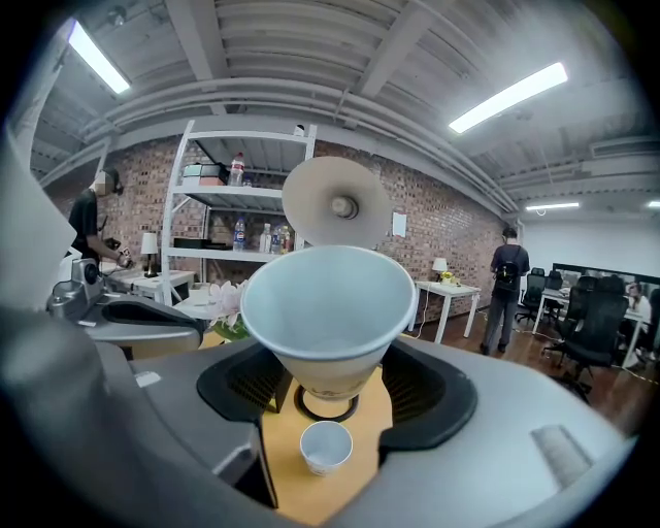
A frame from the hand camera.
From where the camera is, is the spot at [220, 251] the more distant one compared to the spot at [436, 325]? Yes or no?
Answer:
No.
How far is the spot at [269, 239] from where the picture was taken? Reply in plain English.
Answer:
Estimated at 100.3cm.
What's the distance to the spot at [277, 292] from the camera position? Reply in plain English.
Answer:
That's 8.1cm.
How far apart, point to point, are the spot at [436, 325] and the spot at [464, 331]? Reply in plain English.
Answer:
I'd say 48.0cm.
which is deeper the spot at [464, 331] or the spot at [192, 290]
Reply in plain English.
Answer:
Looks like the spot at [464, 331].
Checking: how far is the spot at [205, 226] from my camera right now? Reply in plain English.
Answer:
About 126.1cm from the camera.
